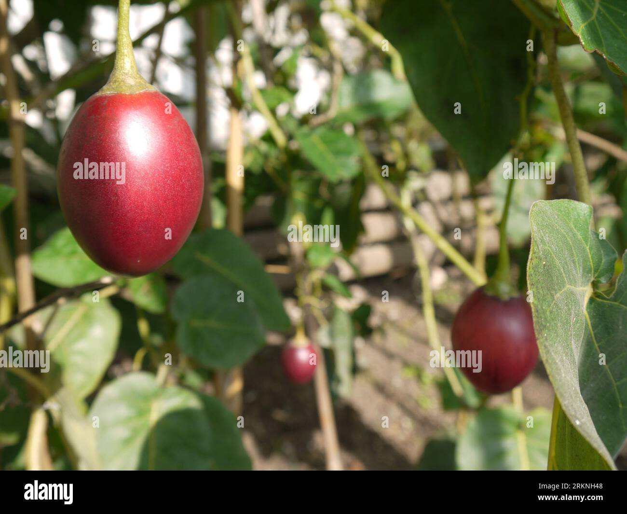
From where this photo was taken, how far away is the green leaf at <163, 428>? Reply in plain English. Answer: The depth is 50.5 cm.
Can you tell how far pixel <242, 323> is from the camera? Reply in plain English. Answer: It's 52.8 cm away.
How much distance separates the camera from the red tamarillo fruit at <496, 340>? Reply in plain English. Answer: The depth is 42.2 cm.
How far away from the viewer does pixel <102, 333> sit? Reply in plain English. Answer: Close to 54.7 cm.
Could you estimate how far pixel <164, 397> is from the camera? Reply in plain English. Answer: I'd say 52.7 cm.
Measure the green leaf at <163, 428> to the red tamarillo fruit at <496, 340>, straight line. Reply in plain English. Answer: Straight line: 21.3 cm.
